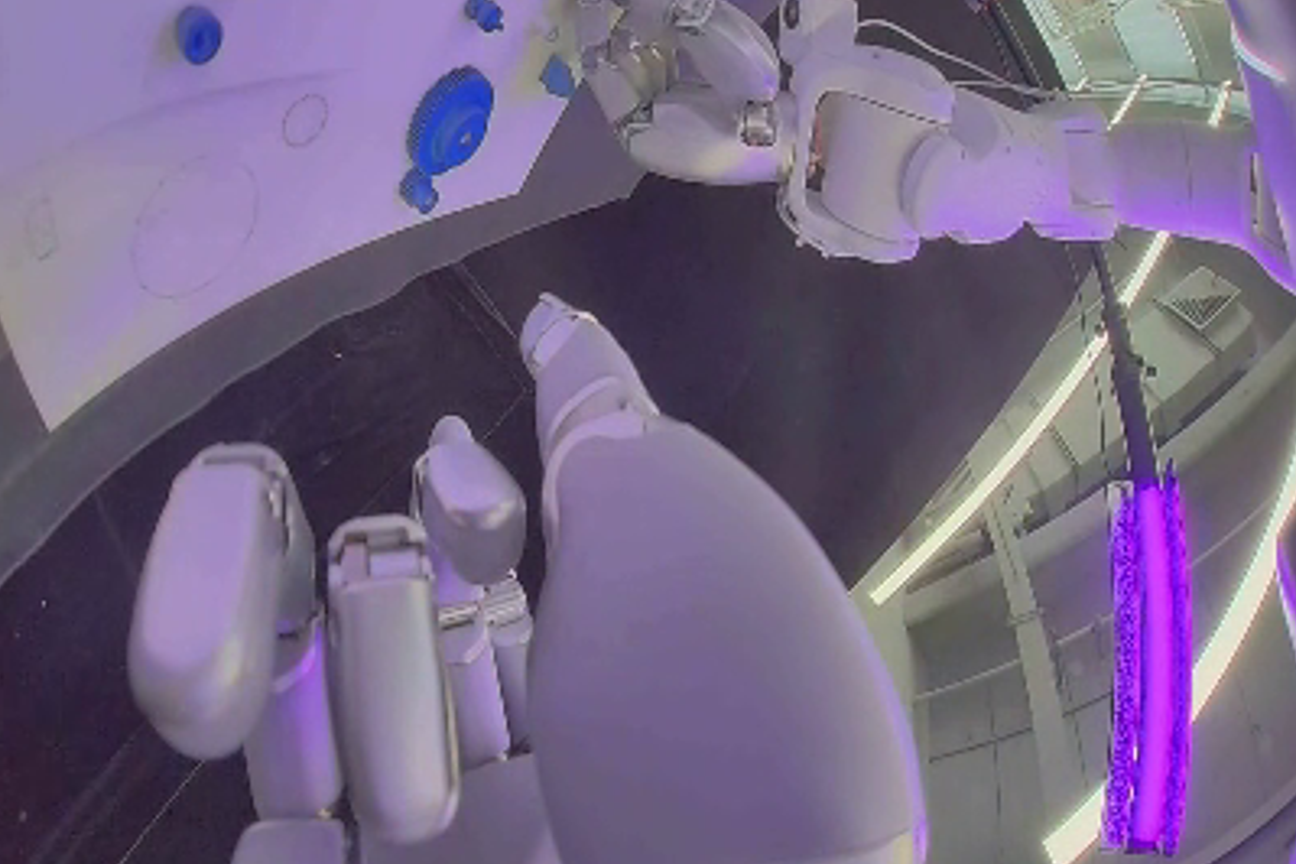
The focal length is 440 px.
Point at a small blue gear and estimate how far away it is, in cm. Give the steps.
Location: (453, 118)
Opposite edges: (425, 174), (477, 69)
Apparent size = sqrt((477 - 425)^2 + (174 - 69)^2) = 117 px
True size ≈ 6.0 cm
Distance from the camera = focal length * true size / apparent size = 440 * 6.0 / 117 = 22.6 cm
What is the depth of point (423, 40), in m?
0.169
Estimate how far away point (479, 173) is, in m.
0.318
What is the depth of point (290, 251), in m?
0.205
